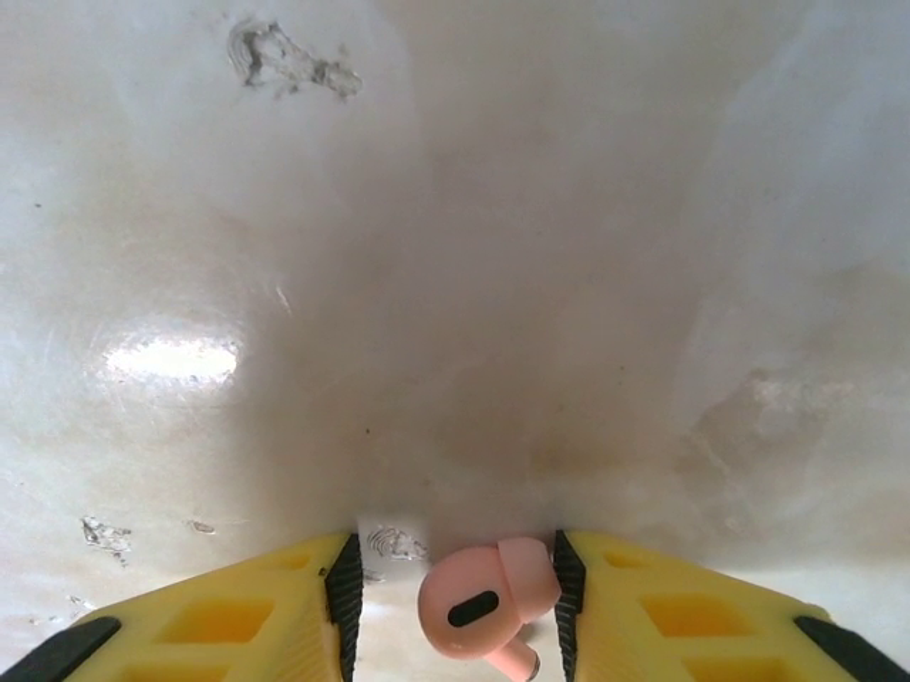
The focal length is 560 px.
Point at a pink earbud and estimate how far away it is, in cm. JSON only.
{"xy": [481, 603], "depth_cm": 8.4}
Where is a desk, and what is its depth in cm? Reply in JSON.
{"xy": [427, 286], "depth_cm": 7.1}
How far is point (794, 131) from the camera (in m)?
0.063
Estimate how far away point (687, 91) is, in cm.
6.1
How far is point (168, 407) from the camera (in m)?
0.079
